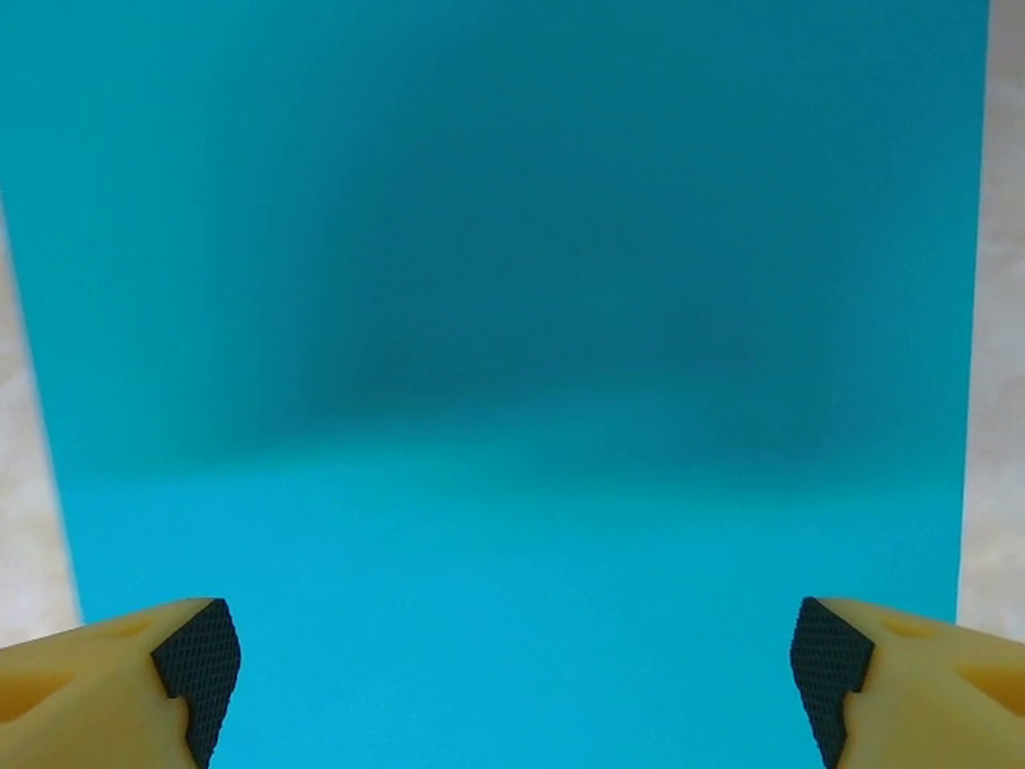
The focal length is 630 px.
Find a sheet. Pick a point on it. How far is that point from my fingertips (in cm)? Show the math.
Where the fingertips would meet: at (517, 629), depth ≈ 9.3 cm
Sheet: at (513, 401), depth ≈ 13.2 cm
Ahead = object depth - fingertip depth = 13.2 - 9.3 = 3.9 cm
Right of the fingertips ≈ -0.1 cm
Down from the fingertips ≈ -3.3 cm
Total distance = √(ahead² + right² + down²) = √(3.9² + (-0.1)² + (-3.3)²) = 5.1 cm
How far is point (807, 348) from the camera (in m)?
0.128
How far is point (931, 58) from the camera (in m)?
0.118
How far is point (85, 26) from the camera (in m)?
0.123
